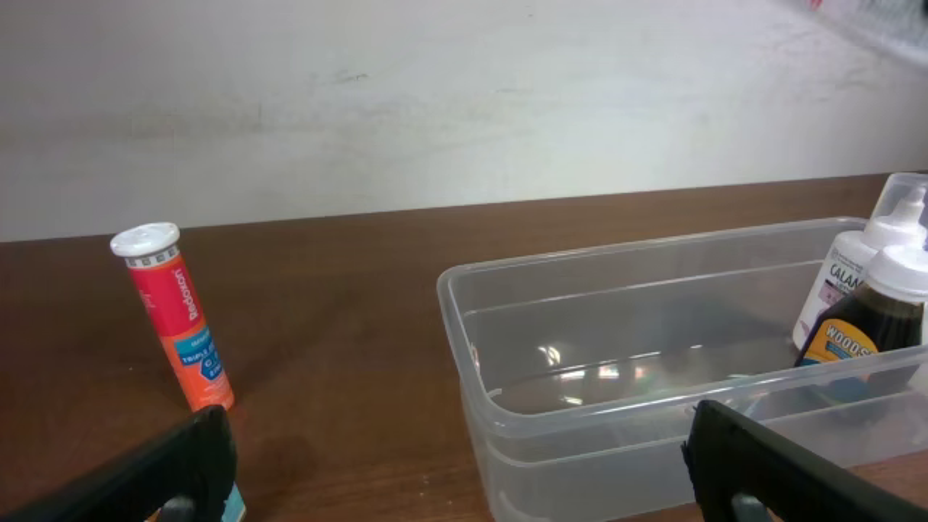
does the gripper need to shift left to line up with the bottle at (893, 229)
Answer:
no
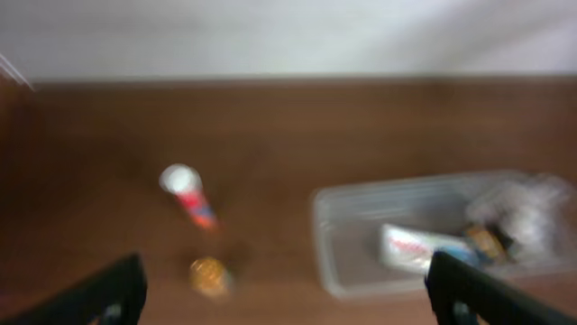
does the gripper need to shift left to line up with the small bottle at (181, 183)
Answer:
yes
